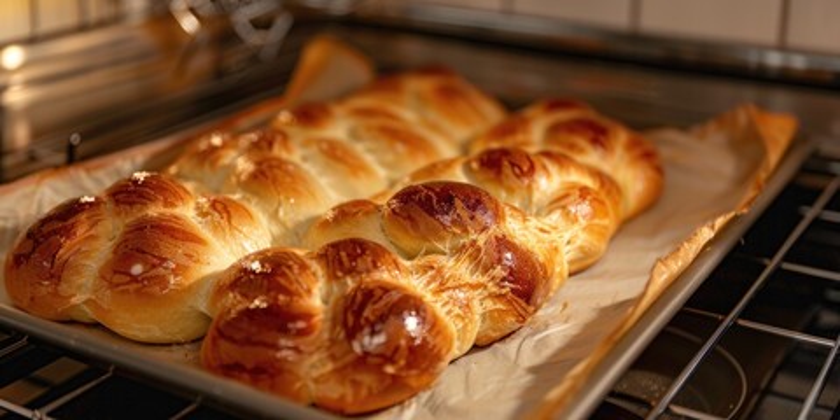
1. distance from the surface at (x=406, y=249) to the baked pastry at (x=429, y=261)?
~2.7 centimeters.
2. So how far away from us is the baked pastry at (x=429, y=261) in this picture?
~100.7 centimeters.
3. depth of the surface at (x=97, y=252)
~102.4 centimeters.
